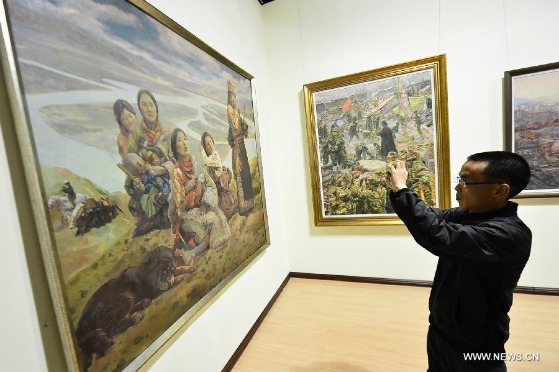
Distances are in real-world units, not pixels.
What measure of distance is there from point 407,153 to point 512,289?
1.79 metres

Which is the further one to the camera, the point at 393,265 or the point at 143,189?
the point at 393,265

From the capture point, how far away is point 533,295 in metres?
2.45

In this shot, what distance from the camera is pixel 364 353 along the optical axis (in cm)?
190

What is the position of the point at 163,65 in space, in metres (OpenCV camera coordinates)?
(-0.70, -0.73, 1.38)

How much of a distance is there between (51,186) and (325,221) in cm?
261

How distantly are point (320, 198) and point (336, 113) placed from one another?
106 cm

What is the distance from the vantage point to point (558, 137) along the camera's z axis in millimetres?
2215

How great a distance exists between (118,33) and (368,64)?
2460 mm

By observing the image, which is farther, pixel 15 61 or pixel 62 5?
pixel 62 5

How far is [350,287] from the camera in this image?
115 inches

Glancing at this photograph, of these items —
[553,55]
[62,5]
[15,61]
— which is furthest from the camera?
[553,55]

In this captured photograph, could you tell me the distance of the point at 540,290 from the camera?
8.02ft

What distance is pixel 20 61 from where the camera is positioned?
2.63 feet

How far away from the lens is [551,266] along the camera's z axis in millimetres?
2400

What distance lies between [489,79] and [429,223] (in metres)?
2.38

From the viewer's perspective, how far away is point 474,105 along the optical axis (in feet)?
7.89

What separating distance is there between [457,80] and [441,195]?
1.24m

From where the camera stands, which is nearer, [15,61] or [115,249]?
[15,61]

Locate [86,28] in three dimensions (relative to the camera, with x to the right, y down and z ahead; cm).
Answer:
(-85, -70, 101)

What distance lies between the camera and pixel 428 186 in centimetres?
256

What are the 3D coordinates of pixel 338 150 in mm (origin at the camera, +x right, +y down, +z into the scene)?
(730, -436, 2818)

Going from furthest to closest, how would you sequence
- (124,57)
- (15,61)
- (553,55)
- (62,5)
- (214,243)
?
1. (553,55)
2. (214,243)
3. (124,57)
4. (62,5)
5. (15,61)
